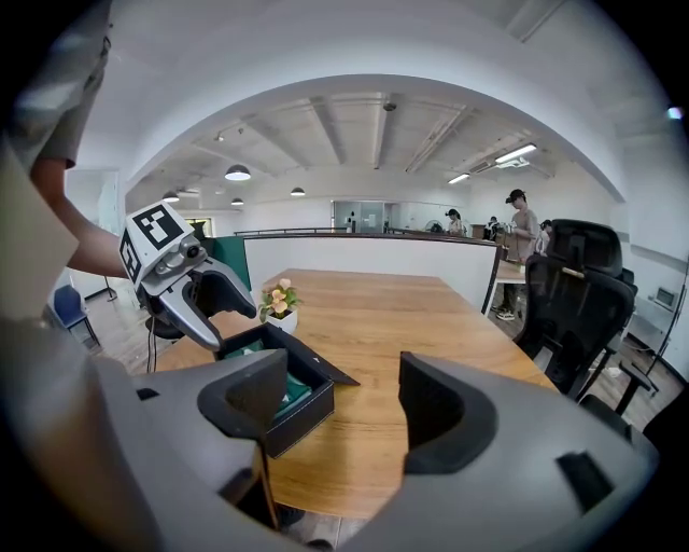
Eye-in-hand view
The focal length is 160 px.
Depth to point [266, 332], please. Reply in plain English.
In camera coordinates, point [266, 332] has a depth of 0.313 meters.
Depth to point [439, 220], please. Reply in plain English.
In camera coordinates, point [439, 220] has a depth of 5.630 meters.
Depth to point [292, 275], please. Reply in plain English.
In camera coordinates, point [292, 275] has a depth of 0.969 meters.
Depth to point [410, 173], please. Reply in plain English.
In camera coordinates, point [410, 173] has a depth of 5.271 meters.
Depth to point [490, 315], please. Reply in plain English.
In camera coordinates, point [490, 315] has a depth of 2.036 meters.
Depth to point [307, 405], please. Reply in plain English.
In camera coordinates, point [307, 405] has a depth of 0.169 meters.
